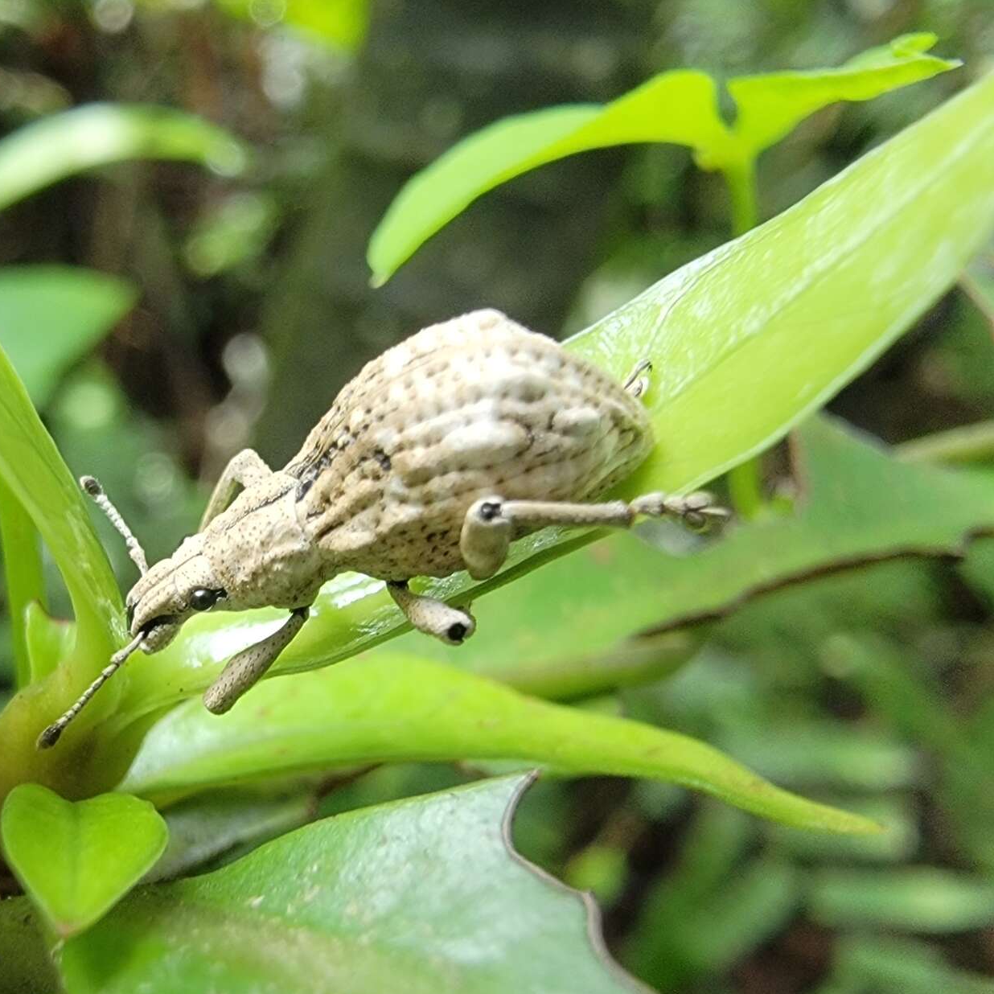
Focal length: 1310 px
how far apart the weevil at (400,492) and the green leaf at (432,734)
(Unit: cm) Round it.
1
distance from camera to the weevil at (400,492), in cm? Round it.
4
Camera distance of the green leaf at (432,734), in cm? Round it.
3
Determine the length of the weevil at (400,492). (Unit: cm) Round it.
2
